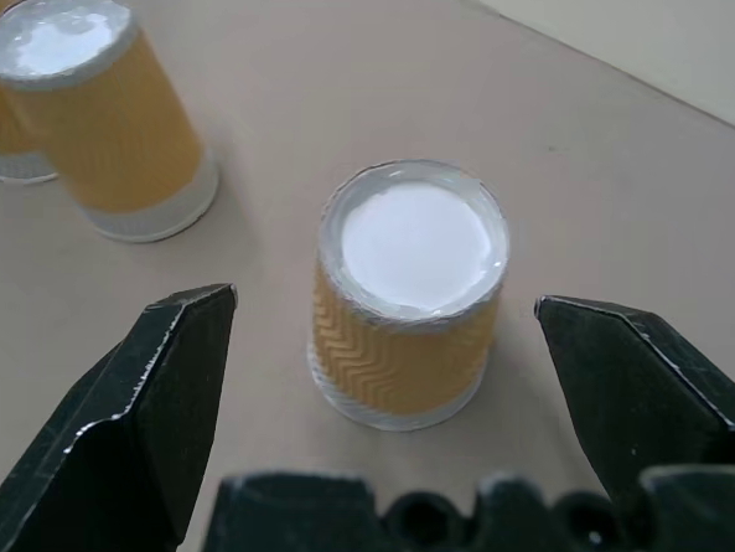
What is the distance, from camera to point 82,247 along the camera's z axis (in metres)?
0.21

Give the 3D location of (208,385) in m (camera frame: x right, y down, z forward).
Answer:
(-0.027, 0.019, 0.083)

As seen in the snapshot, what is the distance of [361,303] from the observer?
0.12 meters

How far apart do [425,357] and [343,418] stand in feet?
0.19

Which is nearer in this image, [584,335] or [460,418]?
[584,335]

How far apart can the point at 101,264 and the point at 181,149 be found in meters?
0.06

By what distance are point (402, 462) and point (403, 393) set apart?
35 millimetres

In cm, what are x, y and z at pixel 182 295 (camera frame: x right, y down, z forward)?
(-3.3, 0.4, 8.7)

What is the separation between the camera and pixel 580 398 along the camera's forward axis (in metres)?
0.09

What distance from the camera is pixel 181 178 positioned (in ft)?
0.68

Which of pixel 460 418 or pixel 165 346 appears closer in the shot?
pixel 165 346

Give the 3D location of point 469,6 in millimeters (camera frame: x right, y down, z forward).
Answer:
(64, -170, 311)

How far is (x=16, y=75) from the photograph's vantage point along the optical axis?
0.503 ft

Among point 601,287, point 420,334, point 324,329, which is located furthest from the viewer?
point 601,287

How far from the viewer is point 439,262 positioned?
0.12 m

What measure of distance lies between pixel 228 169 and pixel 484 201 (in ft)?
0.48

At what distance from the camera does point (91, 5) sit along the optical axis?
0.545 ft

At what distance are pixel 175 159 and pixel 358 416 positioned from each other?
127mm

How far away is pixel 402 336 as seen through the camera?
0.12 meters

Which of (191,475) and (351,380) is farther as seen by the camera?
(351,380)

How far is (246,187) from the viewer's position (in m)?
0.23

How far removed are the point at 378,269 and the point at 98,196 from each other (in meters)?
0.13

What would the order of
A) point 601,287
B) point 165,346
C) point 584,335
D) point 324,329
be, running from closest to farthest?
point 165,346, point 584,335, point 324,329, point 601,287
